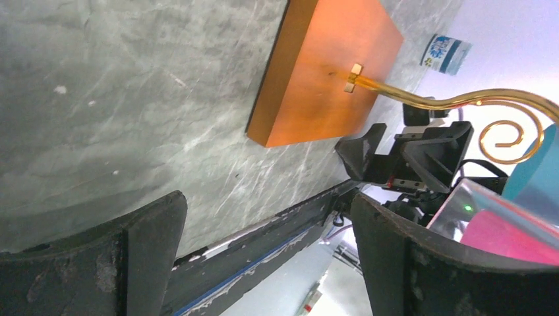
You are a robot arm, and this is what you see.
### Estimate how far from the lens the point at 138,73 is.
Seen from the camera, the point at 138,73 lies at a depth of 11.5cm.

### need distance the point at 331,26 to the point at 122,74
The direct distance between the point at 331,26 and the point at 122,74 works out to 12.8cm.

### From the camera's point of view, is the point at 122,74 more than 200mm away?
no

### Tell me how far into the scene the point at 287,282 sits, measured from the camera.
The point at 287,282 has a depth from the camera of 53.4cm.

